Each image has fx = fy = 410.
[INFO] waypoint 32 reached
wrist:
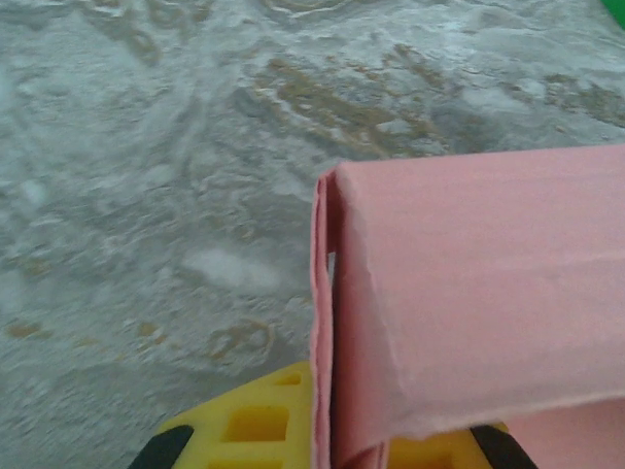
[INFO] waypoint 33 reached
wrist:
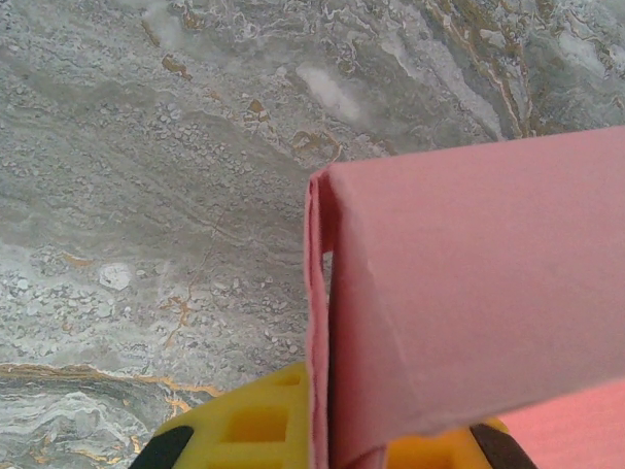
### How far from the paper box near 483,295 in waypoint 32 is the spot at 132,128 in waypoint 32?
Just about 13.8 centimetres.

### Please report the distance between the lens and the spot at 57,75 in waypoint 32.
It's 15.3 centimetres away.

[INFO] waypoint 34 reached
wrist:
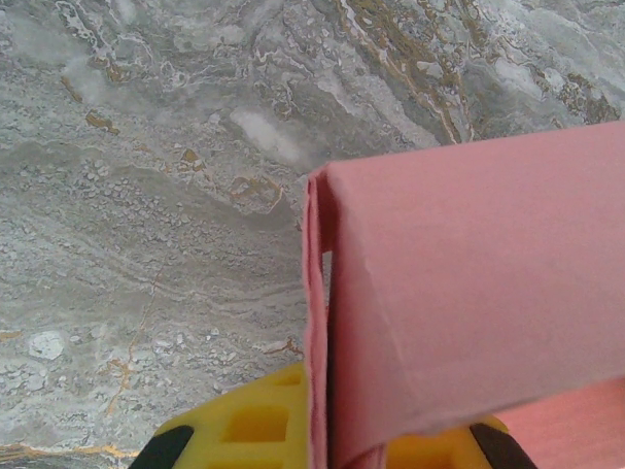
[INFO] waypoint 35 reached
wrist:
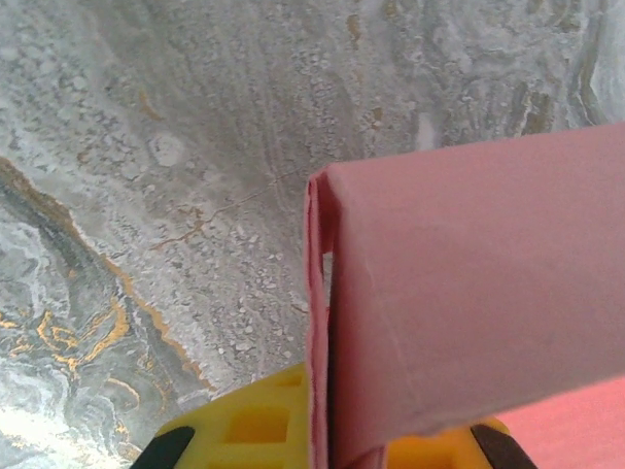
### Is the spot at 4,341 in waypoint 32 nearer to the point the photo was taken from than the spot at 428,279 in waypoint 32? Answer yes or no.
no

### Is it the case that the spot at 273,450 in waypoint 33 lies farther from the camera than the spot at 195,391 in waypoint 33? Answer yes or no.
no

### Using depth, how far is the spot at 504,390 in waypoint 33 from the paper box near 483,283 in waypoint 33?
approx 2.0 centimetres

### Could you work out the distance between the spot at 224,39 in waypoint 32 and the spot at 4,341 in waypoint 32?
It's about 14.0 centimetres.

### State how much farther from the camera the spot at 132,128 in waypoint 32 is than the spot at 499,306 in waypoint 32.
It's 8.7 centimetres deeper.

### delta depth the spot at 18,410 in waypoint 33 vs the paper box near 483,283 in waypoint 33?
7.1 centimetres more distance.

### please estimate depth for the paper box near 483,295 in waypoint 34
Maybe 7.1 centimetres.

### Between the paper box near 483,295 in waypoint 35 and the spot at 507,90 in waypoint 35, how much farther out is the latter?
It's 13.6 centimetres deeper.

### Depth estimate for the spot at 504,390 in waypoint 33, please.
It's 6.0 centimetres away.

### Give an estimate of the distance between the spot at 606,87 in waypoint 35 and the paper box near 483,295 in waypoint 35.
Roughly 26.5 centimetres in a straight line.

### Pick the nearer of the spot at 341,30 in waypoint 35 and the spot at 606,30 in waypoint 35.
Pretty sure it's the spot at 341,30 in waypoint 35.

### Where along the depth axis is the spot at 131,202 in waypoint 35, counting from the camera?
Around 12.9 centimetres.

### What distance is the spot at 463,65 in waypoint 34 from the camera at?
It's about 21.5 centimetres away.

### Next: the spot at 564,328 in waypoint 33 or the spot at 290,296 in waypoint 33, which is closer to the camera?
Should be the spot at 564,328 in waypoint 33.

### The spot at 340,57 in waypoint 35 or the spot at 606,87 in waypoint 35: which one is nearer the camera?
The spot at 340,57 in waypoint 35 is closest.

